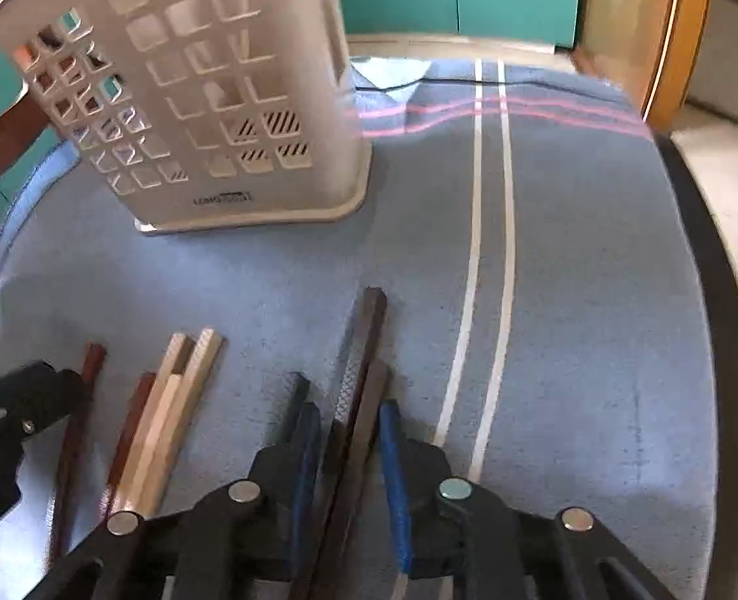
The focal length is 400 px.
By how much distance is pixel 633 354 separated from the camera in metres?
0.115

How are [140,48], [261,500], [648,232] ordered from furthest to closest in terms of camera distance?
1. [648,232]
2. [140,48]
3. [261,500]

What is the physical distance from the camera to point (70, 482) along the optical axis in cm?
12.5

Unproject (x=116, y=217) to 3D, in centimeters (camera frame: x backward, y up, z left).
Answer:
(-21.0, 5.2, 15.5)

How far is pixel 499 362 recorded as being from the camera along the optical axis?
0.129 m

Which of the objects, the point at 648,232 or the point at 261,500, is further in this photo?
the point at 648,232

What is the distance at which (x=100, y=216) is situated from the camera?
21.2 centimetres

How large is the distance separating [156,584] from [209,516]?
2.0 centimetres

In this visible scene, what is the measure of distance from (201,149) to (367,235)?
81 mm

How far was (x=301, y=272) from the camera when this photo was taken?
0.542 feet

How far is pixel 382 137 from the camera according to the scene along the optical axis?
0.205 metres

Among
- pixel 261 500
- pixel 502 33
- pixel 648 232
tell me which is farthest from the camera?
pixel 502 33

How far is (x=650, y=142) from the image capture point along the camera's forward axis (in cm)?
16.5

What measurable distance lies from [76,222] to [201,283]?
127 mm

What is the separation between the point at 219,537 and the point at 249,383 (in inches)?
3.26

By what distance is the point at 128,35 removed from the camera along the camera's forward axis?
100mm

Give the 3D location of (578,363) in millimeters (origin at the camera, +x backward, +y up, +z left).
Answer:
(-120, -21, -70)

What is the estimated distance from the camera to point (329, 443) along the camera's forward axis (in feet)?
0.401

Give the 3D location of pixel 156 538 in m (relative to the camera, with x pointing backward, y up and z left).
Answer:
(-0.063, -0.048, 0.043)

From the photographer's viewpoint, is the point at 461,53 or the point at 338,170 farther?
the point at 461,53

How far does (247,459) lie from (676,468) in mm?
143

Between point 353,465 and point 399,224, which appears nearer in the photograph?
point 353,465

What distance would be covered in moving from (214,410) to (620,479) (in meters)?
0.141
